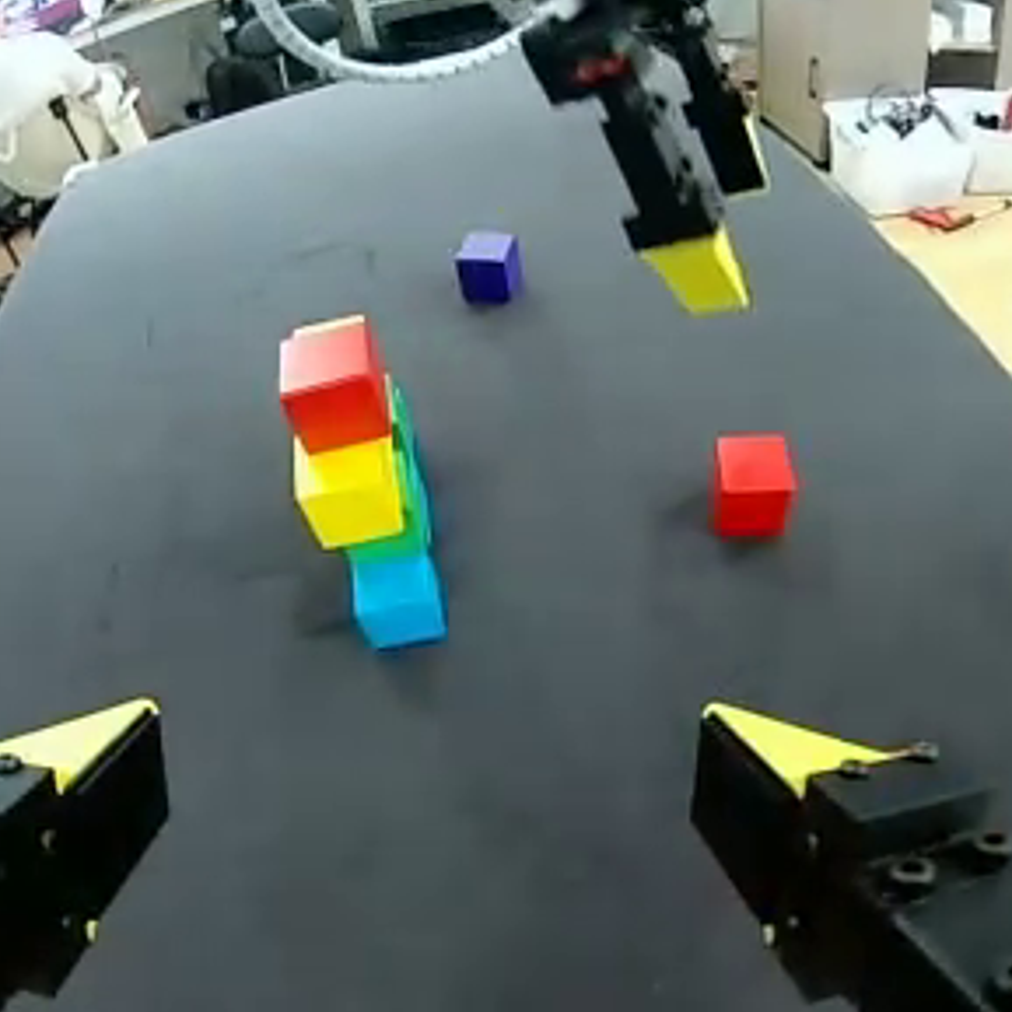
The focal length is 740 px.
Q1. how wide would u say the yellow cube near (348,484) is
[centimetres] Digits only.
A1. 3.5

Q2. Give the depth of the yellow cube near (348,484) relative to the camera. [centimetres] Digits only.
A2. 24.4

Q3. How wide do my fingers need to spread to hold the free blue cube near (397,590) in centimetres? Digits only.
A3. 3.4

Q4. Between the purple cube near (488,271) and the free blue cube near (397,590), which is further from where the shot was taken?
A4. purple cube

